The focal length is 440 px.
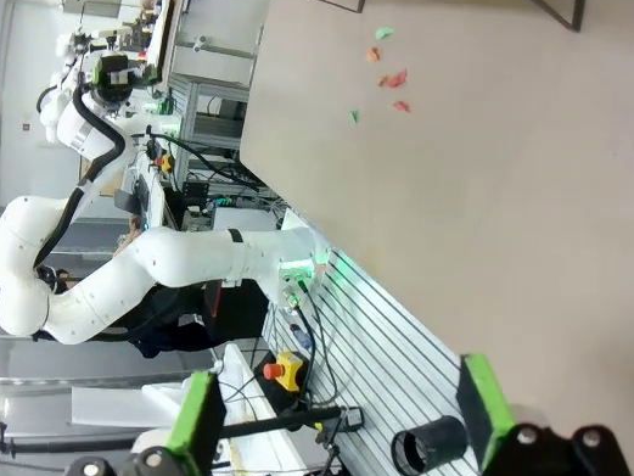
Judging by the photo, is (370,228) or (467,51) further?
(370,228)

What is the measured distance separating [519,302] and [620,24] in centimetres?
29.2

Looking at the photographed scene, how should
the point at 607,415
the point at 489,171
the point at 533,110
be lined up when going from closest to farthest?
the point at 607,415
the point at 533,110
the point at 489,171

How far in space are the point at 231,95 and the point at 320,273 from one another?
4.976ft

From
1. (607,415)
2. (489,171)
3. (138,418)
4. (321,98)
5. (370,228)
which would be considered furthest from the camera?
(138,418)

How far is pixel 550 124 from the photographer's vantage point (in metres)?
0.386

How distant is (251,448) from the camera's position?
1012 millimetres

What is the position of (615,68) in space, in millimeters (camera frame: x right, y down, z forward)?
(274, -153, 318)

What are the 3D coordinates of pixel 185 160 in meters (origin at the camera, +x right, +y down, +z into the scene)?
(-0.675, -0.407, 2.198)

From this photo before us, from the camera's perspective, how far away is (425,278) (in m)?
0.535

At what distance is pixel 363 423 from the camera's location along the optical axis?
82.8 centimetres

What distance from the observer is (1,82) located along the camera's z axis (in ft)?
14.073

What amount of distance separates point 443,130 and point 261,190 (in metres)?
2.027

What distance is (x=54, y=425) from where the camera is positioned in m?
2.745

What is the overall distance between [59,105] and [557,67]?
6.335ft

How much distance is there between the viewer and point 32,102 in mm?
4674

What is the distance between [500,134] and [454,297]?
0.623ft

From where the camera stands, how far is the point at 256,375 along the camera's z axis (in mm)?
1071

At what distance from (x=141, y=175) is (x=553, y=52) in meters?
2.809

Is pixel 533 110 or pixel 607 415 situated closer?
pixel 607 415

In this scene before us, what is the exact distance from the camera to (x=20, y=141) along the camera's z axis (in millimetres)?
4790

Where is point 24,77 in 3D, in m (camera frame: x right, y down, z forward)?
(-3.633, -2.076, 4.478)

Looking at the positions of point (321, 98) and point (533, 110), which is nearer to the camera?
point (533, 110)
